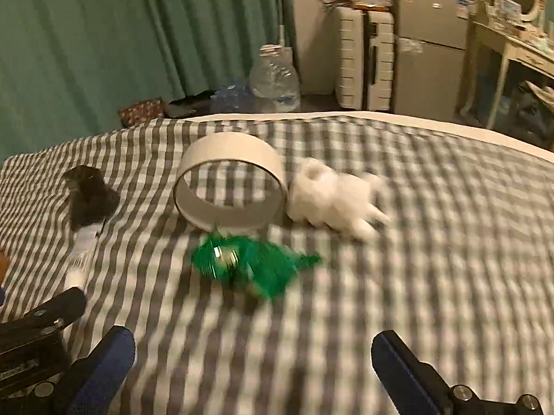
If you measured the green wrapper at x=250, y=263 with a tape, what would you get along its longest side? close to 6.7 centimetres
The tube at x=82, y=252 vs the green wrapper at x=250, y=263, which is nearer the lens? the green wrapper
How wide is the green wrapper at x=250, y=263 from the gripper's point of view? 3.4 centimetres or so.
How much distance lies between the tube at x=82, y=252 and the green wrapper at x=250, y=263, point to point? Estimated: 16.5 centimetres.
